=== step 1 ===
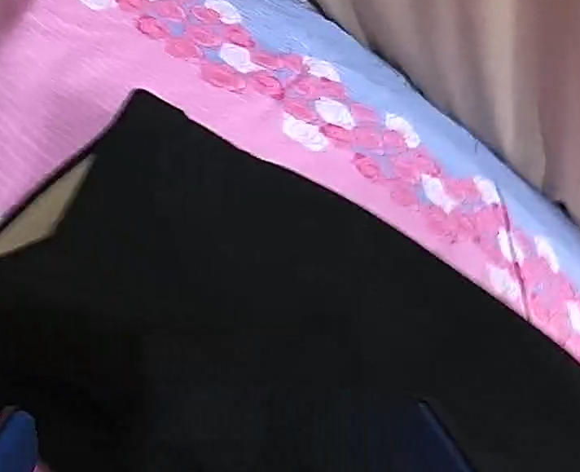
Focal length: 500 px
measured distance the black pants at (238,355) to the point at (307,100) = 0.249 metres
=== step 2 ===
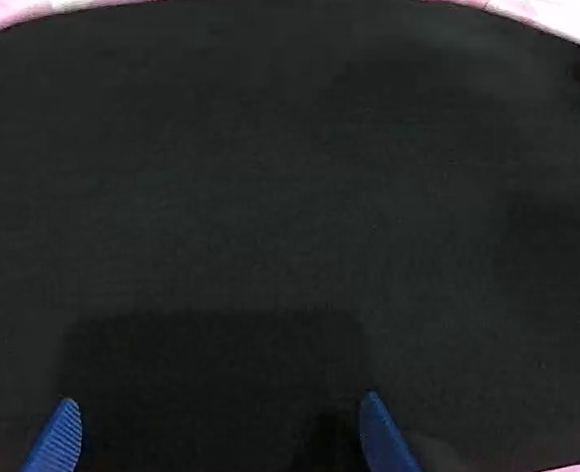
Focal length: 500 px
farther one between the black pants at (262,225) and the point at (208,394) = the black pants at (262,225)
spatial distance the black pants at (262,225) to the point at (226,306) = 0.031 metres
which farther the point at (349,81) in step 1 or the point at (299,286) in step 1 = the point at (349,81) in step 1
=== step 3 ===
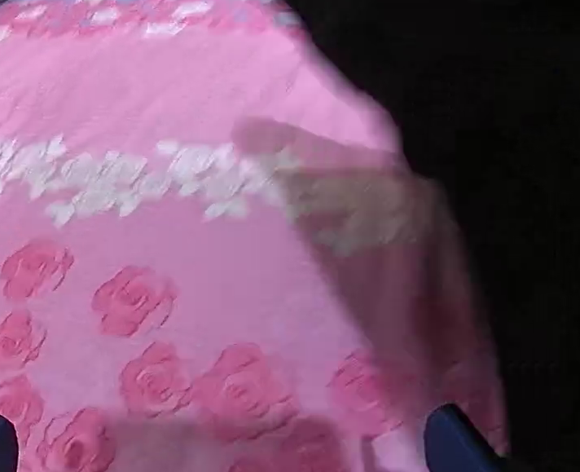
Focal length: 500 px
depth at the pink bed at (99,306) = 0.211 metres
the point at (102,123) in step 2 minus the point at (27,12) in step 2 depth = -0.105 metres
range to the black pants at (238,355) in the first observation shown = 0.206 metres
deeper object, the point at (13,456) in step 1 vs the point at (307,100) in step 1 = the point at (307,100) in step 1
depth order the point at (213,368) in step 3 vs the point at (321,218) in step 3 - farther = the point at (321,218) in step 3
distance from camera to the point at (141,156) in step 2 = 0.181 metres
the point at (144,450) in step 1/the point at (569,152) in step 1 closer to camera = the point at (144,450) in step 1
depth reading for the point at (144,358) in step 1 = 0.183 metres
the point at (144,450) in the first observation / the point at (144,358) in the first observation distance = 0.036 metres
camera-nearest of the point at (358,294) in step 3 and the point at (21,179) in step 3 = the point at (358,294) in step 3
